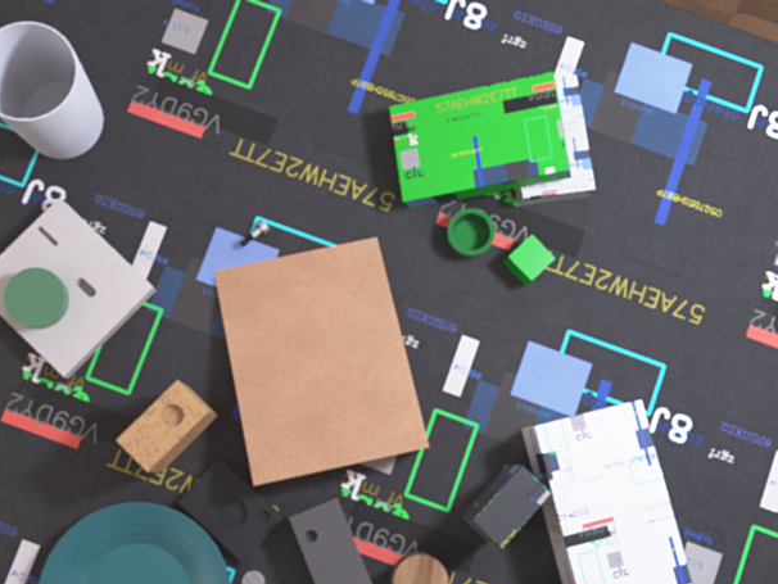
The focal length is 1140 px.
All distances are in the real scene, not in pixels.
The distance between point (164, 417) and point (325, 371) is 0.14 m.
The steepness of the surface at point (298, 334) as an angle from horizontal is 15 deg.
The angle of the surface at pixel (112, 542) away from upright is 64 deg.
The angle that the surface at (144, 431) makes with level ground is 0 deg.
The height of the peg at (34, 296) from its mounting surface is 0.02 m.
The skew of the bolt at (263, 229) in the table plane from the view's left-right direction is 42 deg.
